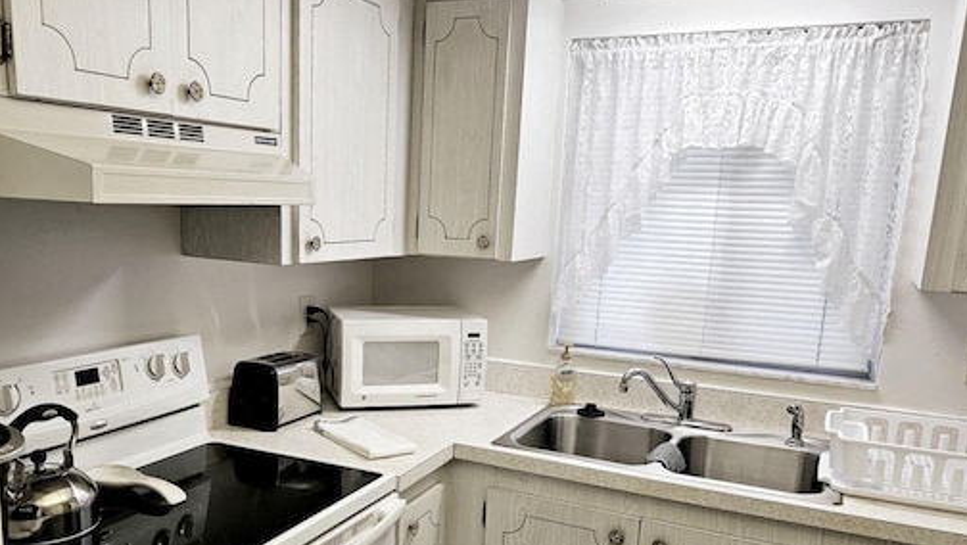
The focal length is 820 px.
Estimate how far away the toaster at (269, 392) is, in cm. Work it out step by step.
Edges: (228, 391), (321, 391)
True span ≈ 25.0 cm
Span in pixels = 321 − 228 = 93 px
Distance = focal length × true span / span in pixels = 820 × 25.0 / 93 = 220.4 cm
